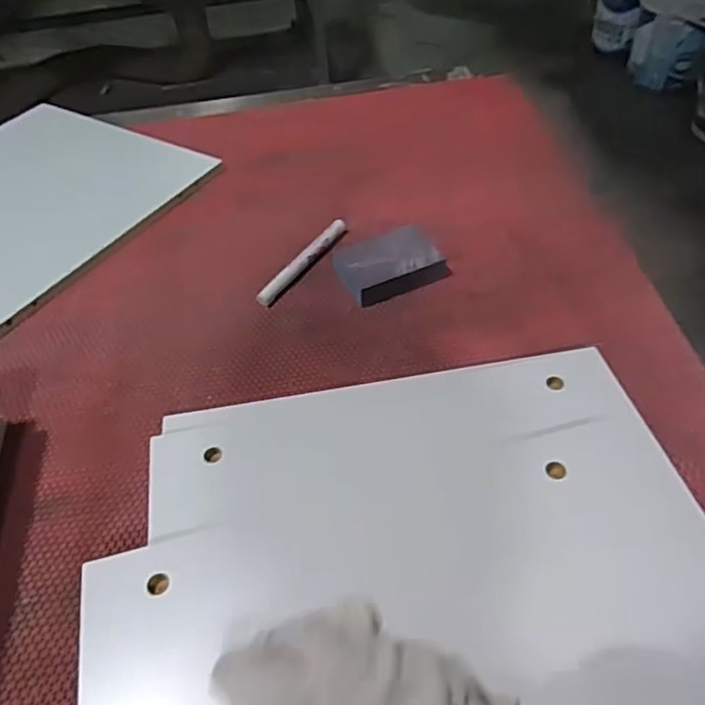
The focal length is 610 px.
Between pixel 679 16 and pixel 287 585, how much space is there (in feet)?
7.363

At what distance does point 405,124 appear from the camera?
2.655ft

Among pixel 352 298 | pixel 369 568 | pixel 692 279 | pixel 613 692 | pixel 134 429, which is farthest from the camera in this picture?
pixel 692 279

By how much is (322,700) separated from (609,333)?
1.375 feet

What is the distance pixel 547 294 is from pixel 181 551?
1.371 ft

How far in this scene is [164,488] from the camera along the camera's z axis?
469 millimetres

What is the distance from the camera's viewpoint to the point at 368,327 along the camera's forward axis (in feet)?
1.980

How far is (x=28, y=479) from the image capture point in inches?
20.17

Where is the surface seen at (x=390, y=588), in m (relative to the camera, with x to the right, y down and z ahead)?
(0.026, 0.165, 0.426)

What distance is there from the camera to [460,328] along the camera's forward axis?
58.8 cm

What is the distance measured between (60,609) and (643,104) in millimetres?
2279

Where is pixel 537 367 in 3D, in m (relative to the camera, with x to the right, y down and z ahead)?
(0.159, 0.013, 0.524)

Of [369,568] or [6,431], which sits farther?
[6,431]

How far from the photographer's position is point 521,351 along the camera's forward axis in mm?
574

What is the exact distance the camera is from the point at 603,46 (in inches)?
90.74

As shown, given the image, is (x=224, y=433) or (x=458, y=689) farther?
(x=224, y=433)

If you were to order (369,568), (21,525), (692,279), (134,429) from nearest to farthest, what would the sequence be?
(369,568) → (21,525) → (134,429) → (692,279)

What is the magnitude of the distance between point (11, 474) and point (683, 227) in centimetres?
200.1

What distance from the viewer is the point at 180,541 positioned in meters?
0.435

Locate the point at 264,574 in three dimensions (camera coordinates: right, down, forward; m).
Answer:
(-0.062, 0.156, 0.428)

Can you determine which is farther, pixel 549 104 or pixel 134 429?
pixel 549 104

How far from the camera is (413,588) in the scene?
42.5 centimetres

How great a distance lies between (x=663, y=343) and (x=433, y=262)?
0.226m
